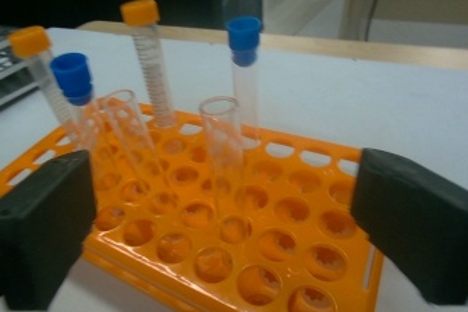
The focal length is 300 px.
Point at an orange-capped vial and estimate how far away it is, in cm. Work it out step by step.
Position in the image: (28, 38)
Edges: (11, 48), (46, 34)
Size in pixels = √((46 - 11)² + (48 - 34)²) = 38 px
Actual size ≈ 2.1 cm
Distance = focal length × actual size / size in pixels = 300 × 2.1 / 38 = 16.6 cm
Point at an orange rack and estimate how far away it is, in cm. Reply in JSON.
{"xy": [287, 282], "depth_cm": 13.1}
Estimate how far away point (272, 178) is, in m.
0.178
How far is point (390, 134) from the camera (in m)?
0.256
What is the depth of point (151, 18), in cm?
18.3
